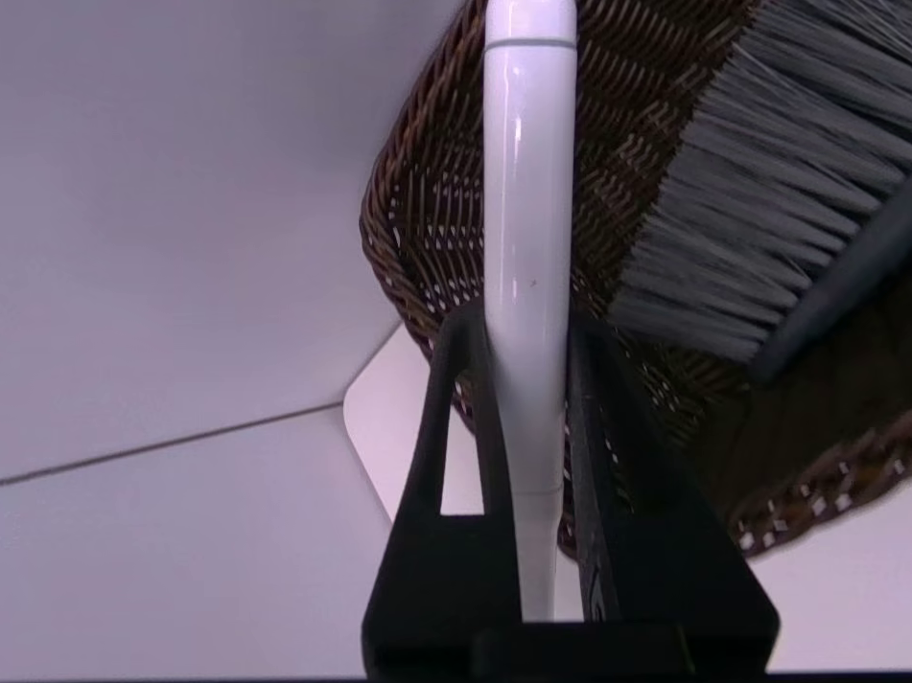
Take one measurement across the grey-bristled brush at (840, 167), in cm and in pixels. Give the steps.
Real span ≈ 7.6 cm
Opposite edges: (735, 44), (911, 250)
Apparent span = √((911 - 735)² + (250 - 44)²) = 271 px
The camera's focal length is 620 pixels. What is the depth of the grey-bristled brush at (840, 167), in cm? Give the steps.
Distance = focal length × real span / apparent span = 620 × 7.6 / 271 = 17.4 cm
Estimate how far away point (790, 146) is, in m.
0.175
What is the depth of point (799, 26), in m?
0.163
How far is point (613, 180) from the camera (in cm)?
29.7
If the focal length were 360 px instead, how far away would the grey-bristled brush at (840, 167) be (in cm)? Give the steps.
Distance = focal length × real span / apparent span = 360 × 7.6 / 271 = 10.1 cm
